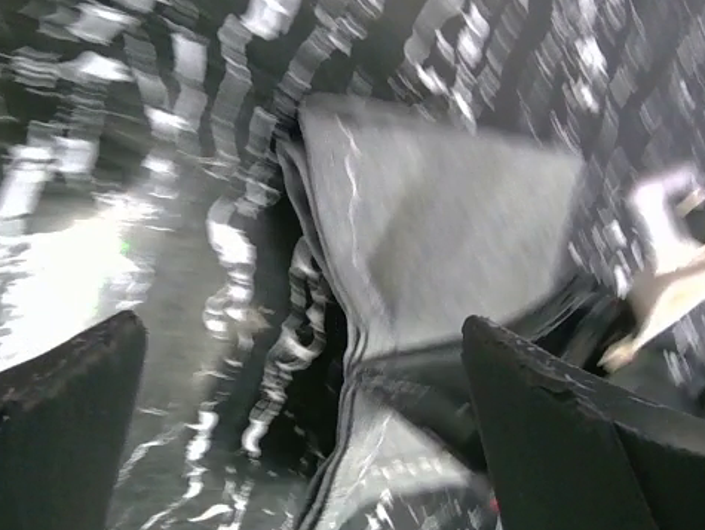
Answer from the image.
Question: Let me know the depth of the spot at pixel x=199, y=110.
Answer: 263 mm

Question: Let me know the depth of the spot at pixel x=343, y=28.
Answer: 294 mm

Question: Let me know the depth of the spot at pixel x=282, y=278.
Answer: 314 mm

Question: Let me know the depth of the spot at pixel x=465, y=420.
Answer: 273 mm

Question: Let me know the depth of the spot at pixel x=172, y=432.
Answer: 301 mm

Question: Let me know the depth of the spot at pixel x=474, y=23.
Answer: 343 mm

